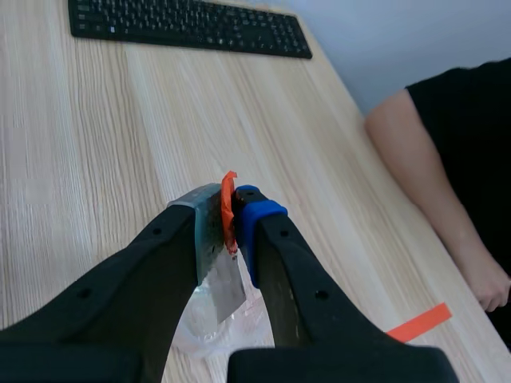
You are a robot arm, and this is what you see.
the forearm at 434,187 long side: 28.8 cm
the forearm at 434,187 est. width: 7.0 cm
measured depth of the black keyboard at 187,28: 52.5 cm
